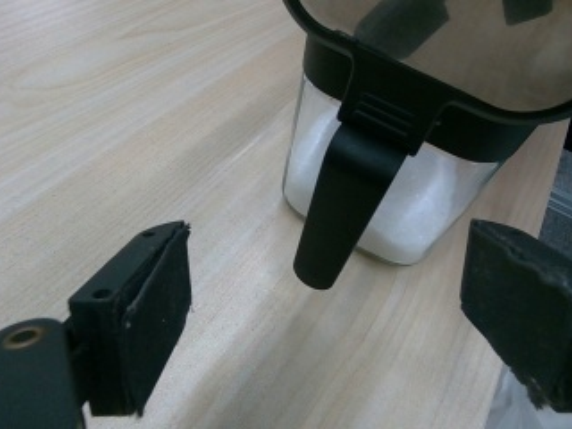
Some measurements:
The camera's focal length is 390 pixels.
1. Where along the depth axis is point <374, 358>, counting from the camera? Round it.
0.14 meters
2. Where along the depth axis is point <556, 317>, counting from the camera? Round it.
0.07 meters
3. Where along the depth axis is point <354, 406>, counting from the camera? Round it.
0.13 meters
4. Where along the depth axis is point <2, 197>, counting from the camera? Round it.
0.16 meters
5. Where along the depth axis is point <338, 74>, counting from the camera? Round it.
0.11 meters
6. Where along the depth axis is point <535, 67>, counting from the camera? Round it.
0.07 meters
